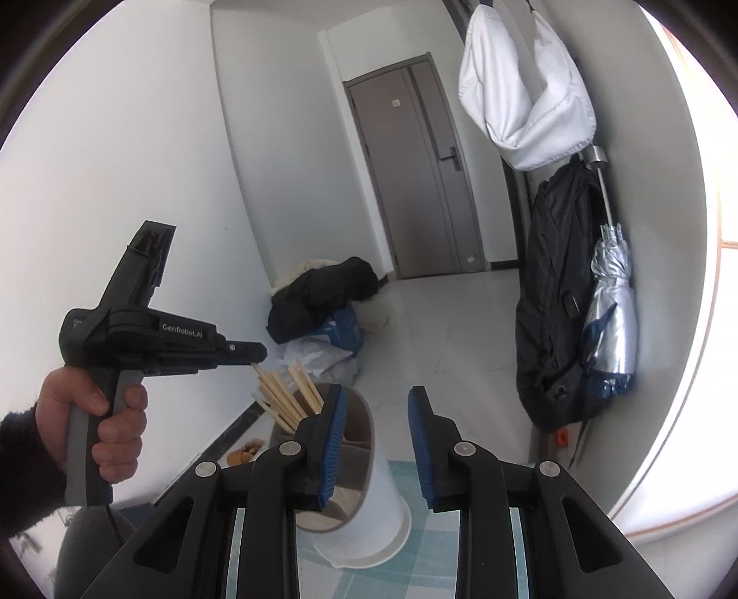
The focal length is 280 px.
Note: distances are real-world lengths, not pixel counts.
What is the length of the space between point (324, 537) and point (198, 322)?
188 millimetres

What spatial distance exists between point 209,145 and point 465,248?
2052 mm

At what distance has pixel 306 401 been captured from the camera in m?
0.252

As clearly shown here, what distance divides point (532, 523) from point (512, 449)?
2.792 feet

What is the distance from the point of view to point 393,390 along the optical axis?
117.9 cm

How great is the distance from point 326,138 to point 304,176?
20.68 inches

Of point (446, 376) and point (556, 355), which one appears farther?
point (446, 376)

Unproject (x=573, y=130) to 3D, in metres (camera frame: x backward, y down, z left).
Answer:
(-0.226, -0.231, -0.238)

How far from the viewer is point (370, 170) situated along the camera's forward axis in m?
2.276

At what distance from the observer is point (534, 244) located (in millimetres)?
336

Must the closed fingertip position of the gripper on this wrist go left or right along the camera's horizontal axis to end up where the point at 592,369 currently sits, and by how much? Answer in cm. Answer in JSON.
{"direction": "right", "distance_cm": 28.6}

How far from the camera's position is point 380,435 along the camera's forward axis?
95.7cm

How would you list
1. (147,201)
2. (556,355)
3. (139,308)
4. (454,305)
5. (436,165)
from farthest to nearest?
(436,165), (454,305), (147,201), (556,355), (139,308)

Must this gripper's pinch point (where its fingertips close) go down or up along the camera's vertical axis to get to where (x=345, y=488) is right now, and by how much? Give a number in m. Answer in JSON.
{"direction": "down", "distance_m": 0.119}

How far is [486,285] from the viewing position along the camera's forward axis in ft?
6.626

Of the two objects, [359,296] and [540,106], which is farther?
[359,296]

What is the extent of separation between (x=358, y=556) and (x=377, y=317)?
1598 mm

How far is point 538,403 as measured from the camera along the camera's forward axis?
1.342 feet

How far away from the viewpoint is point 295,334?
121.9 cm

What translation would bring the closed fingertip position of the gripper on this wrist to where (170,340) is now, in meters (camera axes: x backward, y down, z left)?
(-0.008, -0.024, 0.125)

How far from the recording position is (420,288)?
7.571 ft

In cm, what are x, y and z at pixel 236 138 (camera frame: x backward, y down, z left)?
(-110.8, -93.0, 72.1)

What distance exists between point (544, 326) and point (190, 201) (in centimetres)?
126.2

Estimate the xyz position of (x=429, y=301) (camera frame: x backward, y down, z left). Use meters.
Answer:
(-1.997, -0.130, -0.369)

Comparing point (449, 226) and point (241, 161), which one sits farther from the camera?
point (449, 226)

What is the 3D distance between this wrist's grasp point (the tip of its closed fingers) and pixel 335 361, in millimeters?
1161

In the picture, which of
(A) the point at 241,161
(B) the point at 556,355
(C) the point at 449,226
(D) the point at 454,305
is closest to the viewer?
(B) the point at 556,355
